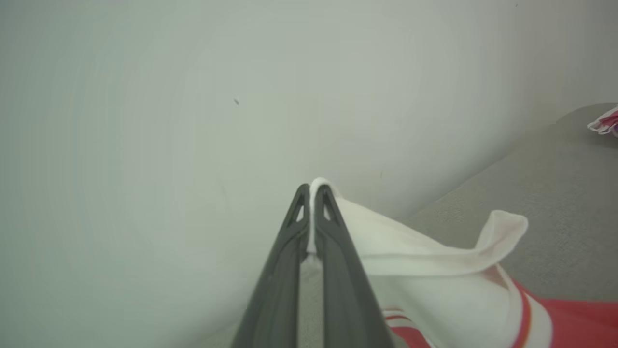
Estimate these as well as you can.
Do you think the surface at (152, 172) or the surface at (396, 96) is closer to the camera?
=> surface at (152, 172)
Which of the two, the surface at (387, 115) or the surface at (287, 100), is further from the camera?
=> surface at (387, 115)
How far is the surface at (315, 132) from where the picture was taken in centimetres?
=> 38.7
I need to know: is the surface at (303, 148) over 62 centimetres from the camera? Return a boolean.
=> False
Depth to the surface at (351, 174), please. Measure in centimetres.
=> 43.9
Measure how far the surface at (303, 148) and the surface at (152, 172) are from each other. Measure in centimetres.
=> 22.6
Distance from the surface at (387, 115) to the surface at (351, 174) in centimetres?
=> 12.4
